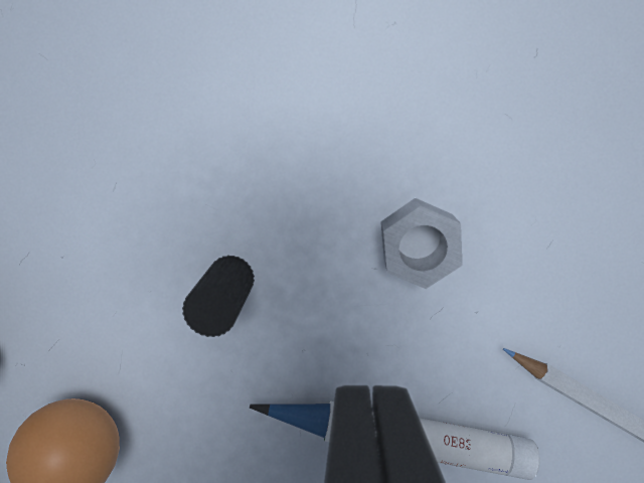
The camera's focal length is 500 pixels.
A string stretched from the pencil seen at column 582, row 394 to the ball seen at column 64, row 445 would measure 7.5 in.
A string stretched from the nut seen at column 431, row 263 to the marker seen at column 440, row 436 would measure 2.7 in.
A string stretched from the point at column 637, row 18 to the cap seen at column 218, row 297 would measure 6.3 in.
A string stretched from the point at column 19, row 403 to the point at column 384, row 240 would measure 6.7 in.
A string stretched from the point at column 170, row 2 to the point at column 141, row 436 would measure 6.7 in.
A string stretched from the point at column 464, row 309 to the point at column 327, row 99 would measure 3.6 in.
